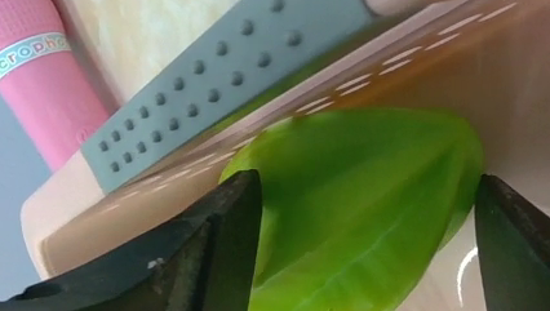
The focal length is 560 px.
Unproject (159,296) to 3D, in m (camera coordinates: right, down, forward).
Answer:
(-0.015, 0.019, 0.081)

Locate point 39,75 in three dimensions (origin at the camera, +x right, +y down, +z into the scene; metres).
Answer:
(-0.100, -0.035, 0.257)

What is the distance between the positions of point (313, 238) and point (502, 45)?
0.216 feet

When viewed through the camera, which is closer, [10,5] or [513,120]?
[513,120]

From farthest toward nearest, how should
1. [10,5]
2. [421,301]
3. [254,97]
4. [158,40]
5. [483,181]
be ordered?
[10,5]
[158,40]
[421,301]
[483,181]
[254,97]

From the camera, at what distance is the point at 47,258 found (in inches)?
6.27

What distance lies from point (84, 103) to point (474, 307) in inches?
7.30

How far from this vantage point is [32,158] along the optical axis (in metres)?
0.395

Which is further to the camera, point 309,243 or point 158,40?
point 158,40

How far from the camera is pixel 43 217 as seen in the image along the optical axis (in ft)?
0.486

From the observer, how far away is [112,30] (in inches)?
9.93

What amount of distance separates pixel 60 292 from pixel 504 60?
10.6cm

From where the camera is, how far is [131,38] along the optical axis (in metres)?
0.245

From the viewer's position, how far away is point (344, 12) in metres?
0.059

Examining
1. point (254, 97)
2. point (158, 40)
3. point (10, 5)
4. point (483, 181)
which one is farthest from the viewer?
point (10, 5)

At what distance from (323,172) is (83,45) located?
18.1 cm

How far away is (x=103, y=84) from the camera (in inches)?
10.80

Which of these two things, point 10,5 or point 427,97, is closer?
point 427,97

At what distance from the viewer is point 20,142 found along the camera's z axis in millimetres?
387

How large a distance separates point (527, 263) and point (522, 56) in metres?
0.057

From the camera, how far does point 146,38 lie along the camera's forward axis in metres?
0.237

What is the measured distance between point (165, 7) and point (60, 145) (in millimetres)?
82

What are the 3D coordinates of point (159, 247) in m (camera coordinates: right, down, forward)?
(-0.019, 0.015, 0.099)
